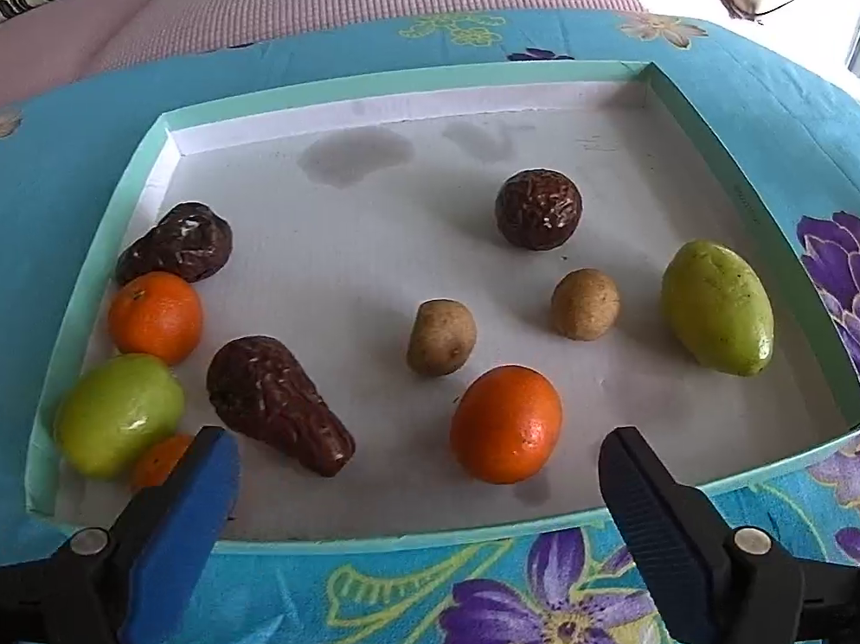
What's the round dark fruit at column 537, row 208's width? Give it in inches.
Roughly 1.4 in

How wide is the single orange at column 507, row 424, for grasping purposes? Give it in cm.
Roughly 3.2 cm

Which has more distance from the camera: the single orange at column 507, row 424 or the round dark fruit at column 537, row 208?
The round dark fruit

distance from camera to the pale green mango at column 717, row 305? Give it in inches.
Roughly 6.3 in

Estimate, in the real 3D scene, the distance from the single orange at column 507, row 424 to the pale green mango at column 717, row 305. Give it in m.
Roughly 0.085 m

